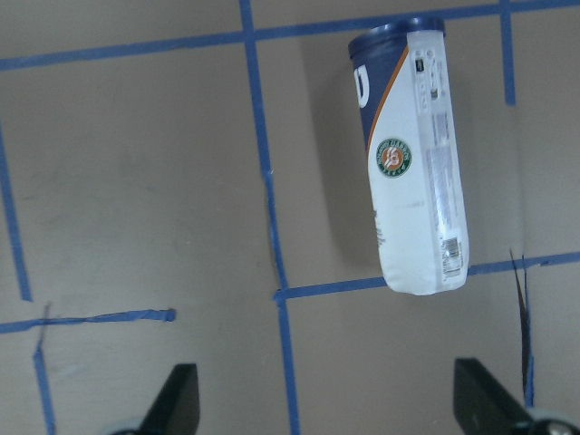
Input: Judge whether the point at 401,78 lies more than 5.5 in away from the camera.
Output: yes
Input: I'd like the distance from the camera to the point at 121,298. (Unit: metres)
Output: ~0.399 m
